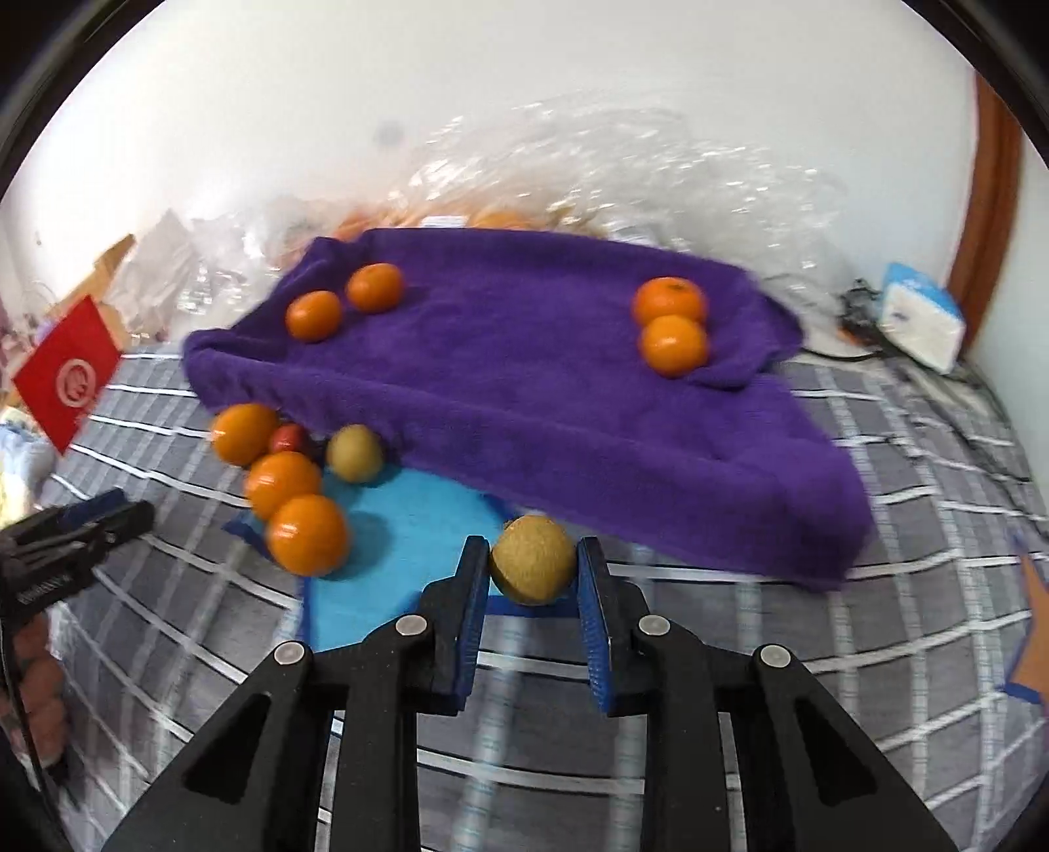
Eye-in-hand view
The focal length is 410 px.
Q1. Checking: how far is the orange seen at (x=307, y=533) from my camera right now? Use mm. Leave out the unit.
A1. 129

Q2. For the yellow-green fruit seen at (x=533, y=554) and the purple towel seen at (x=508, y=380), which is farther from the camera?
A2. purple towel

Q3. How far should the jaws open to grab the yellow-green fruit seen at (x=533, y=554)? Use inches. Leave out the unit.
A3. 0.9

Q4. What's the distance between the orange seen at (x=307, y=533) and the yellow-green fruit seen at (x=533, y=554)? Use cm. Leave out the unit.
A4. 8.5

